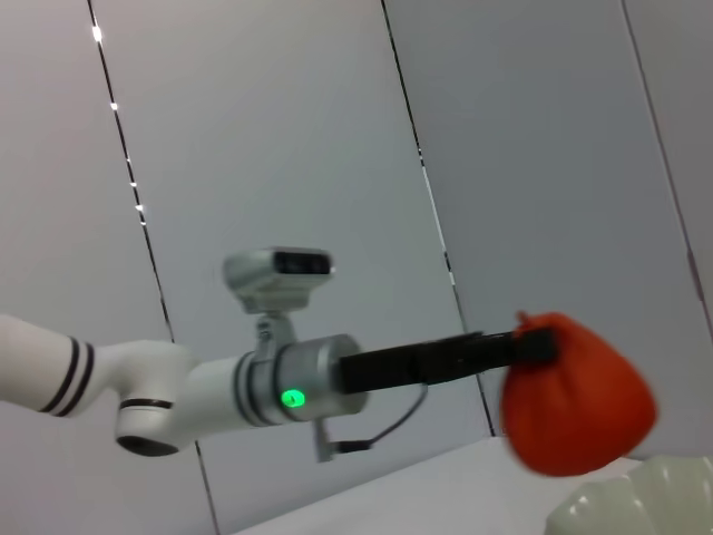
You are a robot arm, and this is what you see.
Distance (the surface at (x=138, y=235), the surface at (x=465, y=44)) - 19.1 in.
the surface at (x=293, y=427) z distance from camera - 35.8 in.
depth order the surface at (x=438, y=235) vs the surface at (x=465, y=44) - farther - The surface at (x=438, y=235).
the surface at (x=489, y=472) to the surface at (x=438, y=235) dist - 13.8 in.
